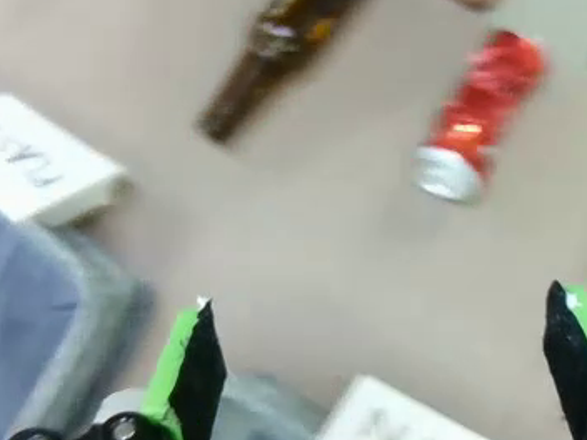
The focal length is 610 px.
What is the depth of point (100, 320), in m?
0.335
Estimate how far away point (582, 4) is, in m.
1.424
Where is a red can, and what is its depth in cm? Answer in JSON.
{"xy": [454, 159], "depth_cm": 41.5}
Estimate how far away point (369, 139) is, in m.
0.452
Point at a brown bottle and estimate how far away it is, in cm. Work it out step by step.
Pixel: (299, 20)
Opposite edges: (255, 23), (307, 59)
Span in the image = sqrt((307 - 255)^2 + (59 - 23)^2) = 63 px
True span ≈ 5.0 cm
Depth = focal length * true span / span in the image = 610 * 5.0 / 63 = 48.4 cm
